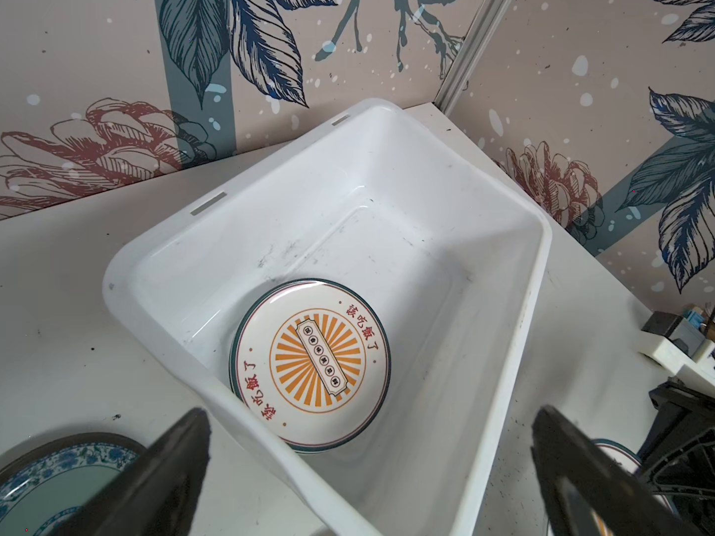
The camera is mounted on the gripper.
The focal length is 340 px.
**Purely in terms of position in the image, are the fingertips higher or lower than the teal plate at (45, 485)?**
higher

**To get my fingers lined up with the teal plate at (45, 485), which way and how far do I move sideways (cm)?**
left 26

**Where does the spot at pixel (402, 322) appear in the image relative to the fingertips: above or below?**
above

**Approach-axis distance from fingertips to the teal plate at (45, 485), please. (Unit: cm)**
10

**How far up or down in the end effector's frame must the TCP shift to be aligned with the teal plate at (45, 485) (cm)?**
down 21

